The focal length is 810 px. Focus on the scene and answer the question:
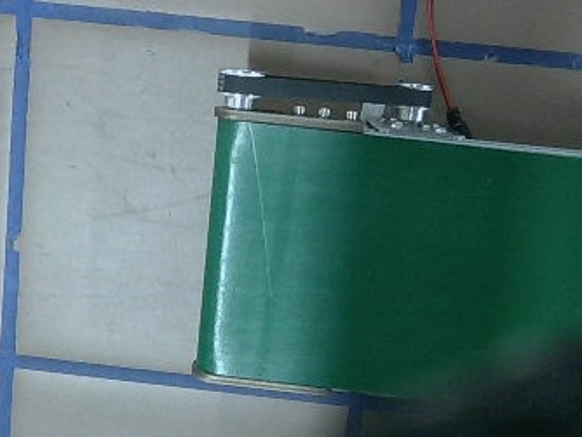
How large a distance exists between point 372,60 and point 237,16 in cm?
8.8

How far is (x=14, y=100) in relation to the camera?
509 millimetres

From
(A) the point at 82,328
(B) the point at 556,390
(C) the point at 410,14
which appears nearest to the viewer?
(B) the point at 556,390

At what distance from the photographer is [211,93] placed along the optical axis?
50.9 centimetres

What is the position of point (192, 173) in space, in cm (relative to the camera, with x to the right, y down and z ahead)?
(-6.4, -2.9, 52.1)

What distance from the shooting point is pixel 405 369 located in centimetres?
47.5

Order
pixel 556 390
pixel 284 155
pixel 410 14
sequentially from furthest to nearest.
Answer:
pixel 410 14 → pixel 284 155 → pixel 556 390

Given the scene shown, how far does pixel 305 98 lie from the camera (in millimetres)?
453

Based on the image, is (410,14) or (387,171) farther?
(410,14)

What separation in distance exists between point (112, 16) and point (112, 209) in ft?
0.411

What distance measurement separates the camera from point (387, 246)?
0.460m

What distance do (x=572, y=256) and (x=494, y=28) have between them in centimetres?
14.7

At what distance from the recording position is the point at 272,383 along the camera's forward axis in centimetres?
48.1

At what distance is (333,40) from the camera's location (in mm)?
503

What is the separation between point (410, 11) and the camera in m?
0.499

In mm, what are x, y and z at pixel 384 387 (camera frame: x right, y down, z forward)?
(53, 97, 477)

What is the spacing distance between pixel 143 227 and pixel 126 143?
0.057m

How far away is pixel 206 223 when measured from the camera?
0.528 metres

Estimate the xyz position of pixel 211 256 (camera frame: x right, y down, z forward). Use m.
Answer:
(-0.046, 0.022, 0.465)

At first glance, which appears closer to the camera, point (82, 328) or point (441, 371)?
point (441, 371)

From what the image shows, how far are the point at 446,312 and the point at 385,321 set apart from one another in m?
0.034

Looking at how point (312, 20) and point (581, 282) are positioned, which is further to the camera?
point (312, 20)

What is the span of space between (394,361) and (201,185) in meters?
0.164
